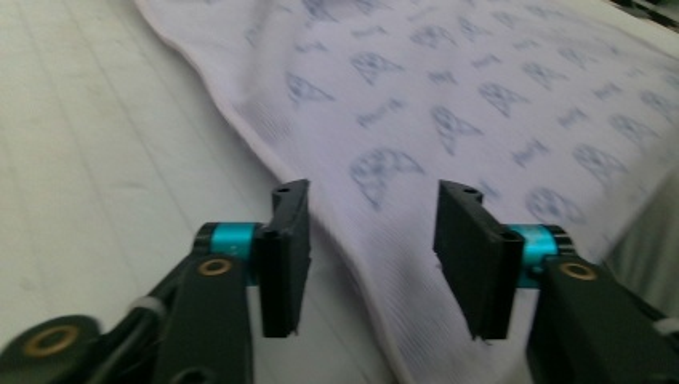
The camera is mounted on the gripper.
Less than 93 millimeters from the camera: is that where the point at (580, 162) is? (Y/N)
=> N
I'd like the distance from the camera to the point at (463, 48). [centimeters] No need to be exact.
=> 23 centimeters from the camera.
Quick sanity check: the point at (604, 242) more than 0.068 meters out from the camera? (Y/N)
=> Y
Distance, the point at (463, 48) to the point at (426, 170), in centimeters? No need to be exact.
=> That's roughly 13 centimeters.
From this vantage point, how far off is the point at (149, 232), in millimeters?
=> Somewhere near 111 millimeters.
